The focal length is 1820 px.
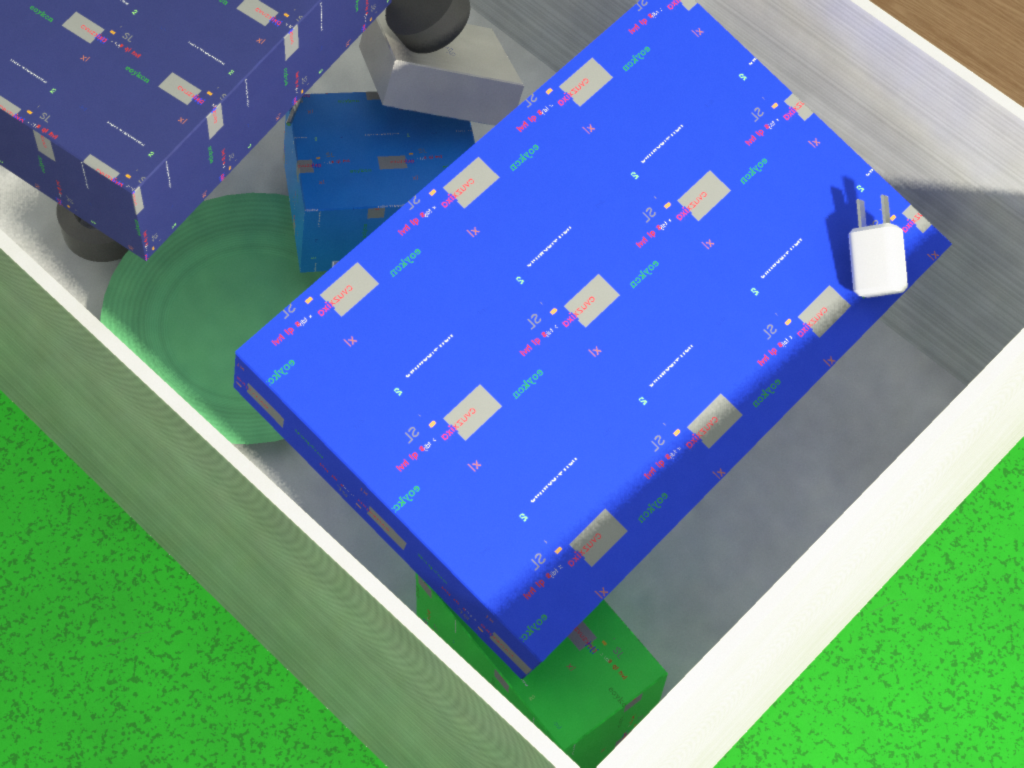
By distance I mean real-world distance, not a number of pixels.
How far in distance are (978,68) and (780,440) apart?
4.343 feet

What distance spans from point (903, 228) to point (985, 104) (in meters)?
0.074

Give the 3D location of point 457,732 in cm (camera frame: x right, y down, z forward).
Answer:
(-2.4, 15.1, 78.6)

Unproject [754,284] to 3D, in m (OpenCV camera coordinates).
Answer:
(0.120, -0.049, 0.900)

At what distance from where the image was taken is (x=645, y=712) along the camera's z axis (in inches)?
35.87

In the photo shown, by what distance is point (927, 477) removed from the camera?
33.35 inches

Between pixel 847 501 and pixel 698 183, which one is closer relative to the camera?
pixel 698 183

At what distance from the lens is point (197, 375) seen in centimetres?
103.7

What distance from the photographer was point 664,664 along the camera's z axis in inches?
37.95

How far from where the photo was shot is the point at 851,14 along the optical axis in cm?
92.0

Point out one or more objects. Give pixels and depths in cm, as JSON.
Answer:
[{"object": "box", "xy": [443, 74], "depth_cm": 101.7}]

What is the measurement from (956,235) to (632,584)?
10.07 inches

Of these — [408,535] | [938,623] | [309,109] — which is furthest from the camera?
[309,109]

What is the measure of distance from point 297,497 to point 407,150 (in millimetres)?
209

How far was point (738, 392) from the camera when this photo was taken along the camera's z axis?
881 mm

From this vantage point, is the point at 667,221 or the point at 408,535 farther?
the point at 667,221

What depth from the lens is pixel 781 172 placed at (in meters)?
0.921

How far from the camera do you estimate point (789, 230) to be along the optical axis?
912 millimetres
